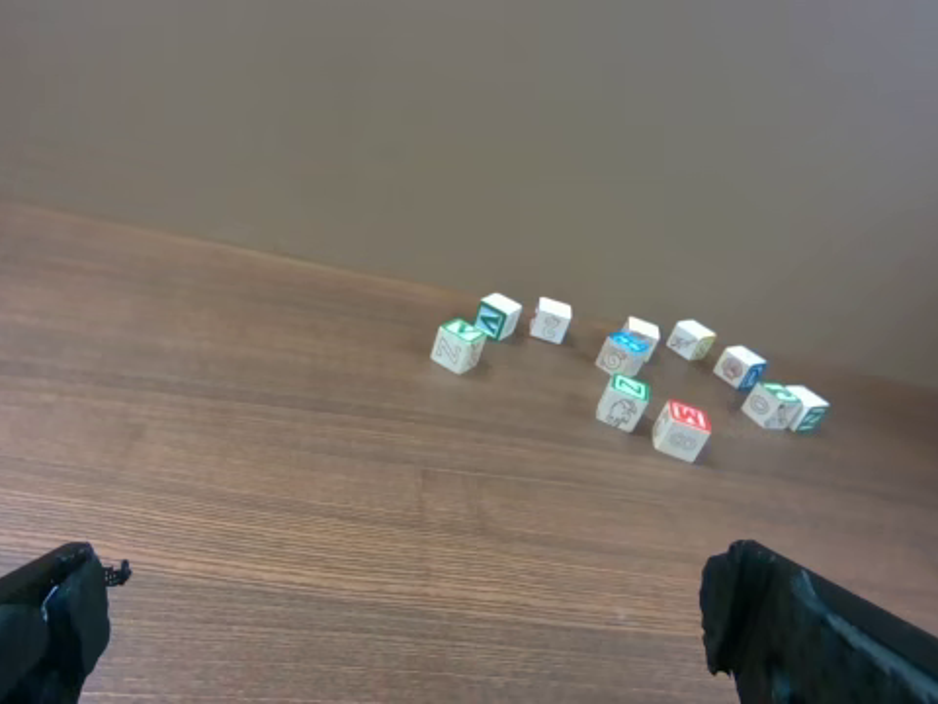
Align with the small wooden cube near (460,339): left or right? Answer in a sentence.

To grasp the small wooden cube near (460,339), the jaws have to slide right.

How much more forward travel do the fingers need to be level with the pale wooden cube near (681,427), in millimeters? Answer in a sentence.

The forward offset of the pale wooden cube near (681,427) from the gripper's fingertips along the tool axis is 325mm.

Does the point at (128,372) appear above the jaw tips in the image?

Yes.

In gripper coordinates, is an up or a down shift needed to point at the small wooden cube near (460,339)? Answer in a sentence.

In the gripper's own frame, pointing straight at the small wooden cube near (460,339) requires the gripper to move down.

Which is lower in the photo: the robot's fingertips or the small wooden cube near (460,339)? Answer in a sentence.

In the photo, the robot's fingertips appear lower than the small wooden cube near (460,339).

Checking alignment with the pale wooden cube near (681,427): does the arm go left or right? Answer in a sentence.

In this image, the pale wooden cube near (681,427) sits on the gripper's right.

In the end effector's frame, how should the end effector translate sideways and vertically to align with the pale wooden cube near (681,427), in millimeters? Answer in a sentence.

The in-plane displacement from the gripper axis to the pale wooden cube near (681,427) amounts to 195mm to the right and 182mm down.

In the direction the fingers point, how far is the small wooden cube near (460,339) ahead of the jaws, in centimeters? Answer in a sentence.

The remaining forward travel before the fingers are even with the small wooden cube near (460,339) is 37.9cm.

